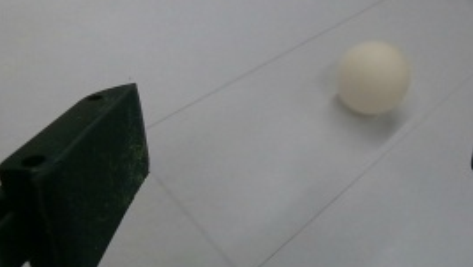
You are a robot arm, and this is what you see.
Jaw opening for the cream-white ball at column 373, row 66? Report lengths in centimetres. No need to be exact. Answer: approx. 4 centimetres
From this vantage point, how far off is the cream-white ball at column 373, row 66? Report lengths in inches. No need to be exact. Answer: approx. 8 inches
